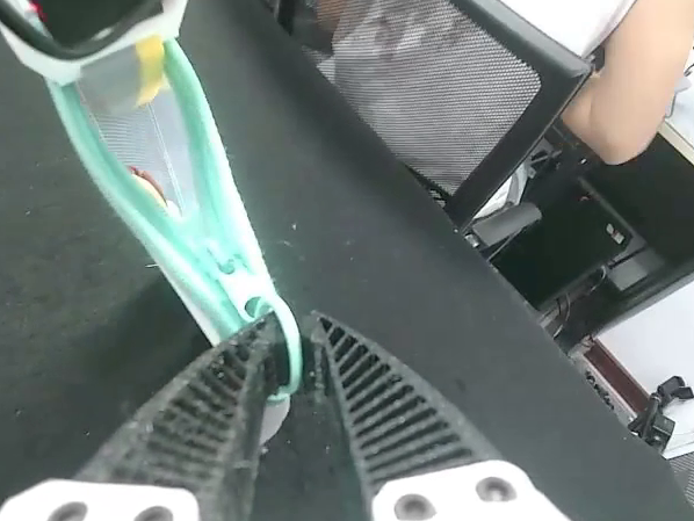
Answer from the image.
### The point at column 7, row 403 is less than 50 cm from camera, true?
Yep

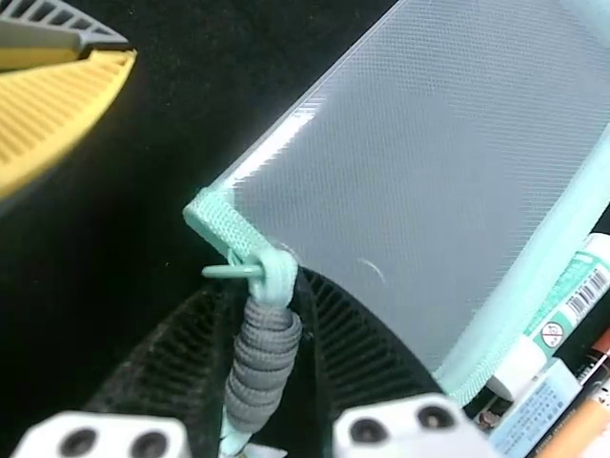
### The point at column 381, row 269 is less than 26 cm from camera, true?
Yep

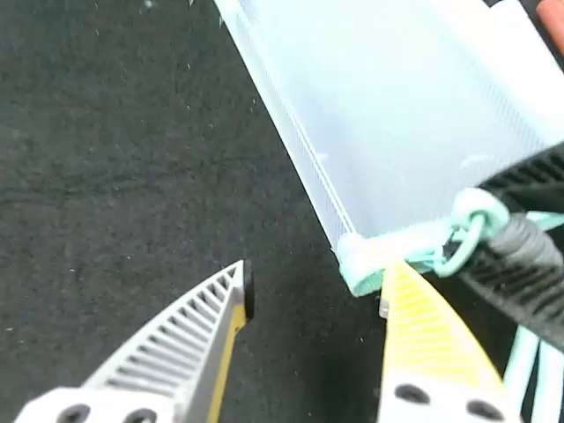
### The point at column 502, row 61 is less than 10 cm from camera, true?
Nope

